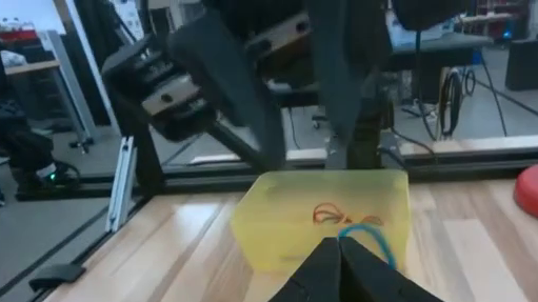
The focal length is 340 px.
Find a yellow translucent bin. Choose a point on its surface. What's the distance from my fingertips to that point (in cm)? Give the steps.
Where the fingertips would meet: at (339, 249), depth: about 10.9 cm
Yellow translucent bin: at (298, 205), depth: about 45.9 cm
Forward = object depth - fingertip depth = 45.9 - 10.9 = 35.0 cm
Right of the fingertips: about -2.1 cm
Down from the fingertips: about 0.0 cm
Total distance = sqrt(forward^2 + right^2 + down^2) = sqrt(35.0^2 + (-2.1)^2 + 0.0^2) = 35.1 cm
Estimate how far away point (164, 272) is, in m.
0.396
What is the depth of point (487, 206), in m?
0.445
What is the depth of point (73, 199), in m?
0.617
